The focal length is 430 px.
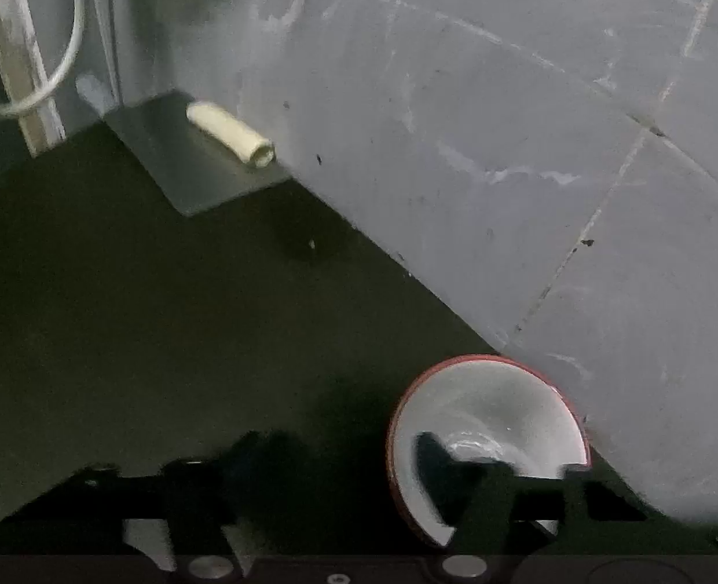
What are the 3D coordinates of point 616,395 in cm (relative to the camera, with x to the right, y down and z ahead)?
(12.8, 4.7, 18.1)

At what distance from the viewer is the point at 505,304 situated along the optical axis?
0.701ft

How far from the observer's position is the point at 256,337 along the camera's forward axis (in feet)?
0.702

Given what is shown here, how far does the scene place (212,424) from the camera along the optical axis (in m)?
0.183

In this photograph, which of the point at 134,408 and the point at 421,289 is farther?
the point at 421,289

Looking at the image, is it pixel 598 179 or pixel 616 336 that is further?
pixel 616 336

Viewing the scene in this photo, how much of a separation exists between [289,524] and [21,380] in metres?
0.164

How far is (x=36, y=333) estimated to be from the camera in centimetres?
19.7

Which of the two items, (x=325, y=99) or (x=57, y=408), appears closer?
(x=57, y=408)

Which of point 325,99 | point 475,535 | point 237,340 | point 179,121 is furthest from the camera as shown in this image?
point 179,121

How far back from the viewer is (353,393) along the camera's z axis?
0.202 meters

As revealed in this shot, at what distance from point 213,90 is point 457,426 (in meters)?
0.310

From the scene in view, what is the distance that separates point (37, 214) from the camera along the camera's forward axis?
252mm

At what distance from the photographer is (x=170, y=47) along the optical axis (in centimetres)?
32.8

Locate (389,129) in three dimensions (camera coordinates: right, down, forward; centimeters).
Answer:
(1.6, -8.4, 21.1)

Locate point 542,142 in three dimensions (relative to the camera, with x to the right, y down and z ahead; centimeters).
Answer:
(7.3, -6.0, 15.3)

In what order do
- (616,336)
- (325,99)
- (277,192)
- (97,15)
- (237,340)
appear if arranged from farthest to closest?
1. (97,15)
2. (277,192)
3. (325,99)
4. (237,340)
5. (616,336)

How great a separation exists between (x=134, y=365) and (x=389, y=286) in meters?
0.144

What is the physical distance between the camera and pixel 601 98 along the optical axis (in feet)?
0.409

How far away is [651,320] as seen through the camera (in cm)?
15.0

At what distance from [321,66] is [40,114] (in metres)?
0.526

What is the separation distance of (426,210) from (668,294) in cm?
12.8

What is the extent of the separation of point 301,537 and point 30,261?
0.791 ft
